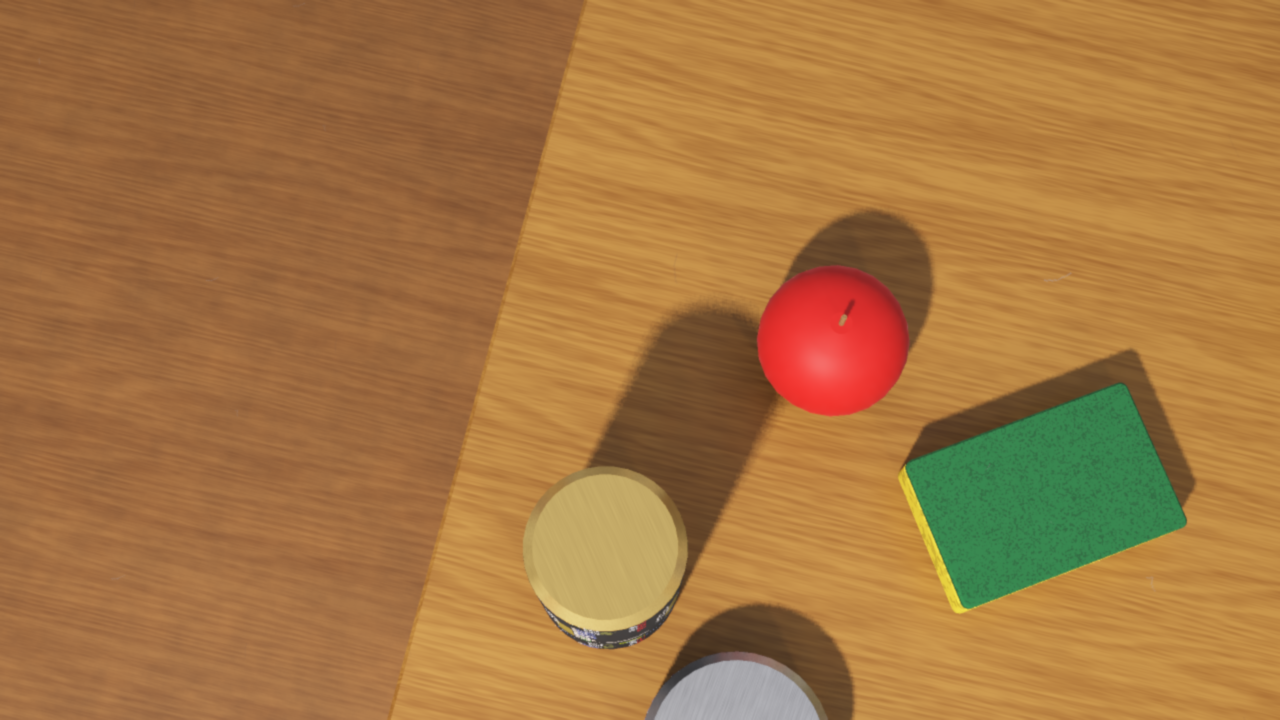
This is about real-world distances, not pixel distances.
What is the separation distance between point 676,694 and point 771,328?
169 millimetres

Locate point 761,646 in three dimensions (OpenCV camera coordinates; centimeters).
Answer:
(5.6, 13.3, 77.4)

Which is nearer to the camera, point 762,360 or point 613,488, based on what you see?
point 613,488

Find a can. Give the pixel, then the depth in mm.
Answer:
(606, 556), 662 mm

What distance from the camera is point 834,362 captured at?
74.3 cm

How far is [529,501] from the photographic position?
0.790 m

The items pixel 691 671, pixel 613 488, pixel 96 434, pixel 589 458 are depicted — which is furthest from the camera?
pixel 96 434

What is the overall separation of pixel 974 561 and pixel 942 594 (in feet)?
0.106

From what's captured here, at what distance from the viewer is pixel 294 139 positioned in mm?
1722

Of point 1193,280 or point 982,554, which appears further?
point 1193,280

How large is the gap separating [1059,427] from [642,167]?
23.8 cm

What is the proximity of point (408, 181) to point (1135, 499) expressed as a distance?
1.085 meters

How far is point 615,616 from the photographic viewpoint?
656 mm

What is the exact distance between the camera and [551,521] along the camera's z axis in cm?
66.5

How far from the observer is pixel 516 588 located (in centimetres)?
78.0

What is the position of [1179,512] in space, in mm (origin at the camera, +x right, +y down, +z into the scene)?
(246, 70, 762)

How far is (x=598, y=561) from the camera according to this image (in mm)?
661

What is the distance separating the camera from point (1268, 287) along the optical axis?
0.816 metres
